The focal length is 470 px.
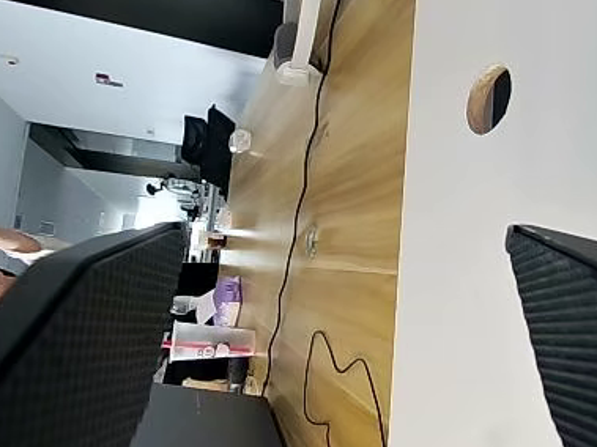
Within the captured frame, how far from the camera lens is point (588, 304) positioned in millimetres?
66

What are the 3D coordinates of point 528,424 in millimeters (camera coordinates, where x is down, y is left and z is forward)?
(110, -125, 249)

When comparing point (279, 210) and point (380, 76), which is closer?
point (380, 76)

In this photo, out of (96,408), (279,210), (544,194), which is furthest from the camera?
(279,210)

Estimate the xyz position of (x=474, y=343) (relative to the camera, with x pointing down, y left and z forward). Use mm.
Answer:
(79, -116, 302)

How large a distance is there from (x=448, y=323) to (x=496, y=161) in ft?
0.40

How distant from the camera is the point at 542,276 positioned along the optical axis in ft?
0.27

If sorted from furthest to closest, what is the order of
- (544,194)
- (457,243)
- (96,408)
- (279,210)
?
(279,210) → (457,243) → (544,194) → (96,408)

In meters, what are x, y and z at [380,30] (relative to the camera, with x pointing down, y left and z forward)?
(-0.227, -0.096, 0.547)

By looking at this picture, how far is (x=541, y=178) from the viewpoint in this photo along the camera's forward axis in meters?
0.26

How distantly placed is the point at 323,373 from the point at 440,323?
290 millimetres

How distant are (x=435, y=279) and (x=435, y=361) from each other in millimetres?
61

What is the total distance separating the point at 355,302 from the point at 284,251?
38.7 centimetres

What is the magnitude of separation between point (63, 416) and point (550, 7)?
31.0 cm

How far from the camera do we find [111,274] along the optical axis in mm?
75

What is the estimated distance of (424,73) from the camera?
414mm

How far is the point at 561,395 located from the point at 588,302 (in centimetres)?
2.0

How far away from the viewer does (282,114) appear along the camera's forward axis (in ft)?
3.59

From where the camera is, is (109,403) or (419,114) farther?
(419,114)

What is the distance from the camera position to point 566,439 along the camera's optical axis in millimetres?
75

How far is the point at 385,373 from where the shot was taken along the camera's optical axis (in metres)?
0.43

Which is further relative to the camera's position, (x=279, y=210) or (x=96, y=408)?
(x=279, y=210)

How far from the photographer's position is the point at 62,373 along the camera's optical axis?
0.07 metres
